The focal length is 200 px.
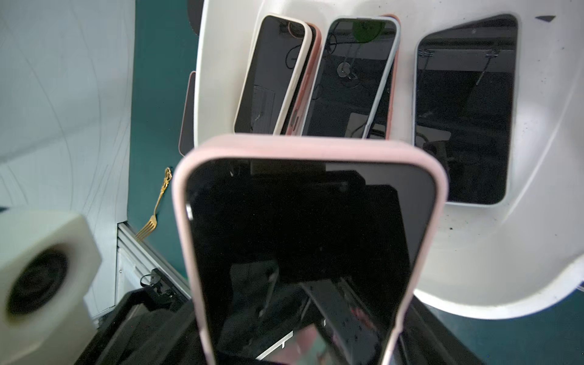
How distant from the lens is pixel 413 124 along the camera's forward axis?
197 mm

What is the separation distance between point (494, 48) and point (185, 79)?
448mm

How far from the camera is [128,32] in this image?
471mm

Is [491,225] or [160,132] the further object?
[160,132]

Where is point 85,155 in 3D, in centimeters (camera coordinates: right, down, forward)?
(-50.3, -5.0, 48.7)

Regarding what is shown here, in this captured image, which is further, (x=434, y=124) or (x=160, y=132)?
(x=160, y=132)

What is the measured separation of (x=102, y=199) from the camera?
54.4 cm

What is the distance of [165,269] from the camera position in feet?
1.58

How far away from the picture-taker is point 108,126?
501 mm

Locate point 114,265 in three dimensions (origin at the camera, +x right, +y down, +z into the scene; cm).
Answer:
(-55.7, 25.0, 62.3)

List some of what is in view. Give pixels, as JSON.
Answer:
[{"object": "pink phone", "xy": [309, 240]}]

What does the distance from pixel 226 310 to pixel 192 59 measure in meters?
0.43

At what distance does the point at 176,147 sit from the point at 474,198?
0.48 meters

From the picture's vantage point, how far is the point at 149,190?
0.50 metres

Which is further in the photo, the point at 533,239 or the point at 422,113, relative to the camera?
the point at 422,113

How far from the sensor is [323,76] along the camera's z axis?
217 mm

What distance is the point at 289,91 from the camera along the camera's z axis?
23.6cm

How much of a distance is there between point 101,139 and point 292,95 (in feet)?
1.77
